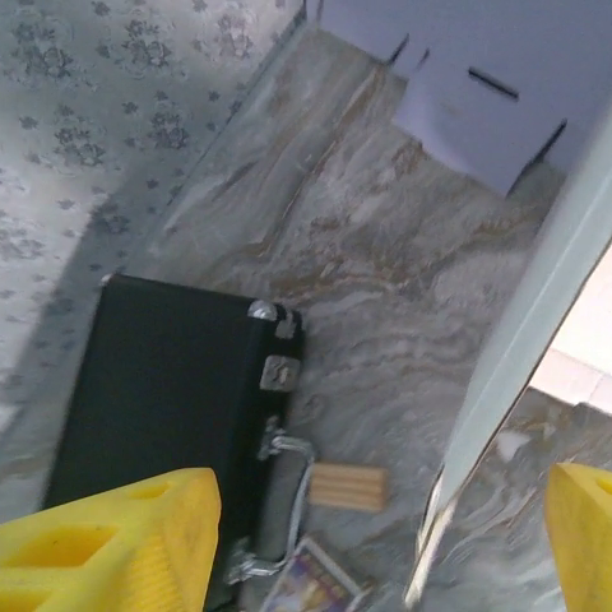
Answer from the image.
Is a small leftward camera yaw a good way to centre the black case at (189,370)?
yes

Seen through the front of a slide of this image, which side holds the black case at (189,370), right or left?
left

